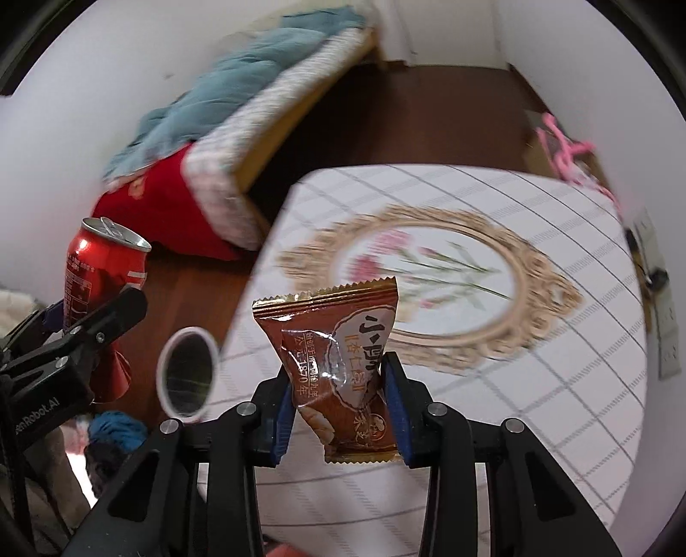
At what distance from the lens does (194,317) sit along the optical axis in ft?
3.194

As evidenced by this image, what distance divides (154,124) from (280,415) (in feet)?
5.923

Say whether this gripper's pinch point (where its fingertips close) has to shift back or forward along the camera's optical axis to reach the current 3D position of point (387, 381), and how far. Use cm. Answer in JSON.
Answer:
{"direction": "back", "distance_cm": 3.0}

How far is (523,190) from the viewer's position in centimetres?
29.0

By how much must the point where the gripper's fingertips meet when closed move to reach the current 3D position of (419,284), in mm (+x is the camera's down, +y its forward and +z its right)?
(-43, 153, 85)

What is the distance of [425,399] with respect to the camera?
0.083 metres

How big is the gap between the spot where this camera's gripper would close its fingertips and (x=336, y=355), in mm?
29

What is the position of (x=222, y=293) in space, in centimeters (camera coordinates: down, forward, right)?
(1.1, 97.6, -47.1)

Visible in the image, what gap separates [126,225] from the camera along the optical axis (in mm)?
999

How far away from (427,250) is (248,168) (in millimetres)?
611

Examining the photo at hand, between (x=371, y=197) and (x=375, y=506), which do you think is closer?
(x=375, y=506)

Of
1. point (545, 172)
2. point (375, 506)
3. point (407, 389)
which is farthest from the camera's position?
point (545, 172)

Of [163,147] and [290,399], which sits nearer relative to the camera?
[290,399]

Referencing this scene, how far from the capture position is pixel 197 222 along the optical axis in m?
0.764

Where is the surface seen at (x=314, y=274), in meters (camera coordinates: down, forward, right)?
(-0.021, 0.334, -0.034)

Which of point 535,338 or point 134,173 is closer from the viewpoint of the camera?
point 535,338

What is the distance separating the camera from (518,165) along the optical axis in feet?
2.704

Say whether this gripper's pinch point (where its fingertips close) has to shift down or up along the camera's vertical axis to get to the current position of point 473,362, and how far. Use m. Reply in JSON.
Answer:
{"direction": "down", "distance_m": 0.032}

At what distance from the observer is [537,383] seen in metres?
0.193

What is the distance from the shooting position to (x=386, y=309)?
103 mm

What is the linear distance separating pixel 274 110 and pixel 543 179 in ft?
2.446

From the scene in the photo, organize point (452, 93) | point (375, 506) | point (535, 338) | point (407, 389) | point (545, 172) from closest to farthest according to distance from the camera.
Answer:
point (407, 389)
point (375, 506)
point (535, 338)
point (545, 172)
point (452, 93)

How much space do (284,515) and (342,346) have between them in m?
0.251

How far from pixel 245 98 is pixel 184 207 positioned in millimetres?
448

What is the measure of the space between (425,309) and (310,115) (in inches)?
67.83

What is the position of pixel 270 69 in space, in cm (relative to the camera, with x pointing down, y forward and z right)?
(-88.8, 75.4, -28.4)

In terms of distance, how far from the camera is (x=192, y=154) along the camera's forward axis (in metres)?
0.604
